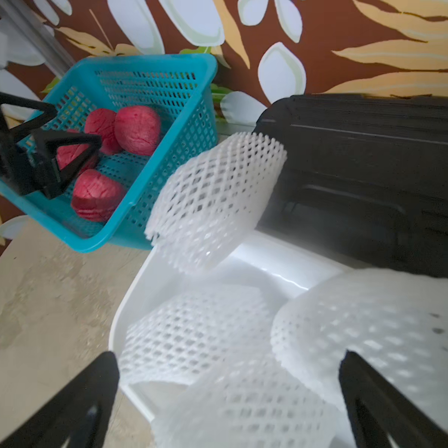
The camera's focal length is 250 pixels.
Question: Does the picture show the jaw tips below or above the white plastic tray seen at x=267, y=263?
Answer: Below.

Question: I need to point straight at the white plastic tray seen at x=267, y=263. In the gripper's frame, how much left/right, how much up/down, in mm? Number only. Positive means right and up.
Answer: (39, -62)

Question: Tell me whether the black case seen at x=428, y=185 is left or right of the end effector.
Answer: right

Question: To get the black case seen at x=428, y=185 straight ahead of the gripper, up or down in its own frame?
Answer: up

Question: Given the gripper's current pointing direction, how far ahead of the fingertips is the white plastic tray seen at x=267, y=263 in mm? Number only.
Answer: 152

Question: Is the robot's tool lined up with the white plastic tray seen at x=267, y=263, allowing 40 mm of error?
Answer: Nope.

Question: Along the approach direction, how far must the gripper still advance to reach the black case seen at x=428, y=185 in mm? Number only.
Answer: 120

